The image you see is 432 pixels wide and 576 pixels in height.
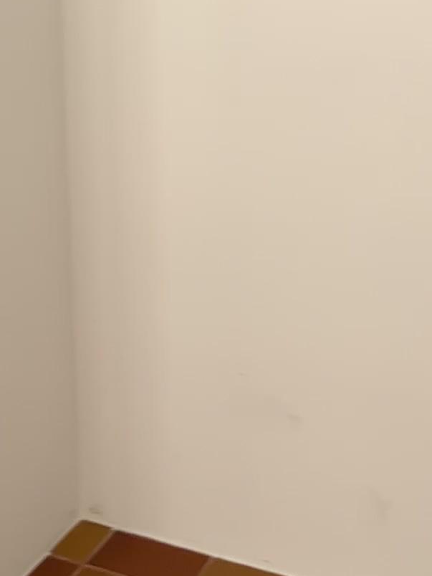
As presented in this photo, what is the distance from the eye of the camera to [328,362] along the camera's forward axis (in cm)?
232

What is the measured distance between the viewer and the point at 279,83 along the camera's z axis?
2158 mm

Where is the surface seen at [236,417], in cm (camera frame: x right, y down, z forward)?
(4, 27, 245)

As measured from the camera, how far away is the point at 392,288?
221 cm

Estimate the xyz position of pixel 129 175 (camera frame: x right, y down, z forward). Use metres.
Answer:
(-0.18, -0.23, 2.36)

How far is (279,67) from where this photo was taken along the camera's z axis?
2.15 meters

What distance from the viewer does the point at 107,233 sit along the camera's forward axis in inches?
95.4

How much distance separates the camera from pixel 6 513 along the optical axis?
252 centimetres

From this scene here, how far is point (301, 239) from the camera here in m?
2.25

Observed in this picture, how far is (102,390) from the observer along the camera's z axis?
8.41 ft

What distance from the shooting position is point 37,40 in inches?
90.8

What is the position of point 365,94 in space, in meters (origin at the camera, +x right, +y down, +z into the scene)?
(0.28, -0.36, 2.10)
